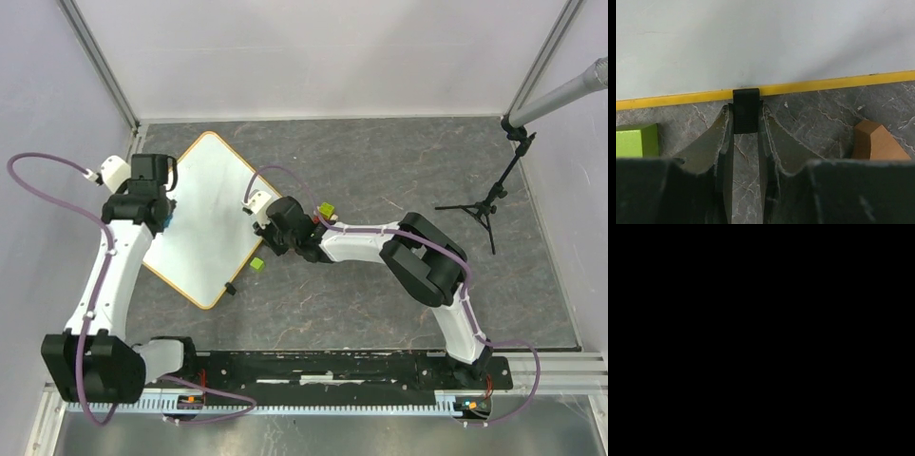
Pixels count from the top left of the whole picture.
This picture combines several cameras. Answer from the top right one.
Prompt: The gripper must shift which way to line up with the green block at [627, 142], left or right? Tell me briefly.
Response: Aligning the TCP with the green block at [627, 142] requires a shift to the left.

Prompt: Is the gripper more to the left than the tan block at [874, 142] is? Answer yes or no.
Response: Yes.

